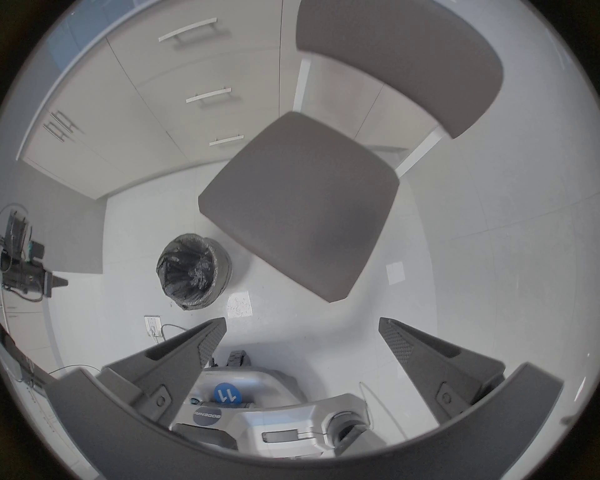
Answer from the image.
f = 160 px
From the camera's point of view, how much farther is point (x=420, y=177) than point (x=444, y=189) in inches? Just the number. 5.6
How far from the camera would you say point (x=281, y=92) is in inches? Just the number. 17.1
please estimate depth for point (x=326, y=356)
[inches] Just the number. 26.4
